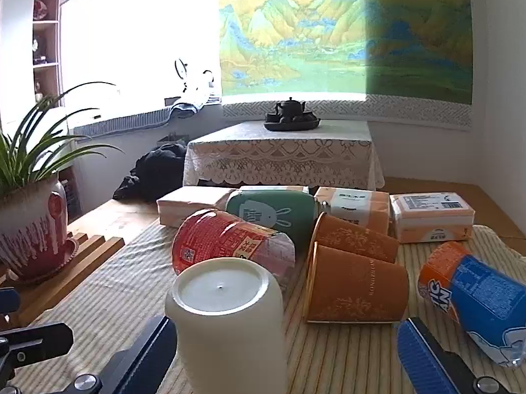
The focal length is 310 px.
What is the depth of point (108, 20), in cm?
213.8
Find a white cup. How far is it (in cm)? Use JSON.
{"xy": [229, 338], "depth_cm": 15.3}
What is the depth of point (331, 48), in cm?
145.7
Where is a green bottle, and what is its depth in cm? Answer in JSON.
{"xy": [272, 211], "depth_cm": 35.5}
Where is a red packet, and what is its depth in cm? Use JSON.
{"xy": [229, 246], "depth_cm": 26.2}
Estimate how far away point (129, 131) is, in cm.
192.6
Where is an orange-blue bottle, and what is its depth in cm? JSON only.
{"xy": [482, 301], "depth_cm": 20.8}
